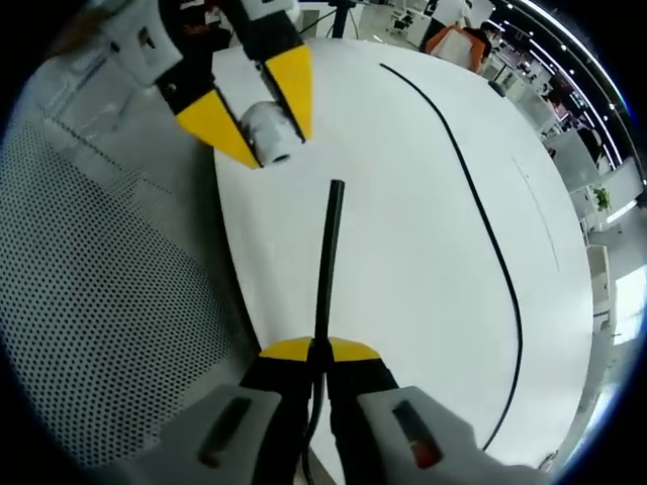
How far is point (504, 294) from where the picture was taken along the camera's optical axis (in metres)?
0.20

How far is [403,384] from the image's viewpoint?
0.16m

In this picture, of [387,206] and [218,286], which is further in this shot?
[387,206]

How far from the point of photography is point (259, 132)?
0.08 meters

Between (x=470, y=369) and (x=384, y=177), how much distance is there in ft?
0.79

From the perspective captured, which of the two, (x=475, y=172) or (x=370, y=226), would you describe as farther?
(x=475, y=172)

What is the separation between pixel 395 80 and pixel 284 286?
0.41 m

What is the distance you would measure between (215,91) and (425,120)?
1.063 ft

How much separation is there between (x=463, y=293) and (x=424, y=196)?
0.388 feet

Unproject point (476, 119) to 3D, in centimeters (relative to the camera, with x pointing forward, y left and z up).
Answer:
(32.4, -34.0, 28.2)

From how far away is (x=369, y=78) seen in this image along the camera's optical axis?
11.40 inches

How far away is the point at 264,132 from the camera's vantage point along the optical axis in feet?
0.27

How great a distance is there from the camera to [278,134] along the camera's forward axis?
82 mm

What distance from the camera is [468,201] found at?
0.23m

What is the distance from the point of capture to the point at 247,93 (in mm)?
236

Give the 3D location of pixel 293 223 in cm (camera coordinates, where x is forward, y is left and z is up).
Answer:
(18.9, 2.7, 2.0)

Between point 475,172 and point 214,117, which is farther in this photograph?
point 475,172

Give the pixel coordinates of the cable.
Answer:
(328, 233)
